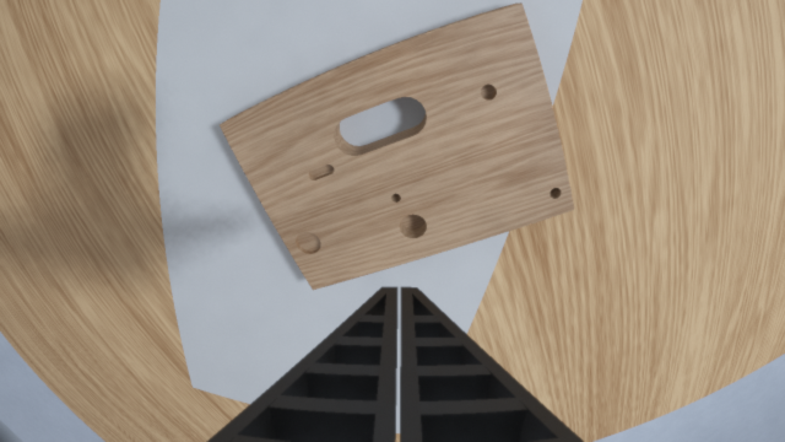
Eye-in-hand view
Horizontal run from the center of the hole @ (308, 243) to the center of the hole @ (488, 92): 5 inches
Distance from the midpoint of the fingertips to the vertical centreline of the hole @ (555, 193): 3 inches
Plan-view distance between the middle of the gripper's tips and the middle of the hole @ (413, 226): 1 inch
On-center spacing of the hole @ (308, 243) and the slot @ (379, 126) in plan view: 3 inches
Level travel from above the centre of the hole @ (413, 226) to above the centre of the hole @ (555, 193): 3 inches
